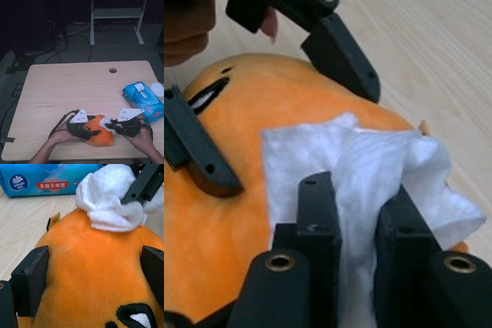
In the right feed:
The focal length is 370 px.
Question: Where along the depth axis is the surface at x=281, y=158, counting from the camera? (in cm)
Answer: ~10.4 cm

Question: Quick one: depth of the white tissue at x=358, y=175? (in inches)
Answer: ~3.6 in

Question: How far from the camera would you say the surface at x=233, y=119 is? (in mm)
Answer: ~136 mm

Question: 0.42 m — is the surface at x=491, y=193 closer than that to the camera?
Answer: yes

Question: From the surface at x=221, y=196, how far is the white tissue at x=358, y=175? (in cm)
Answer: ~4.0 cm

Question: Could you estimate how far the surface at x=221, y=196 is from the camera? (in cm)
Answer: ~10.3 cm

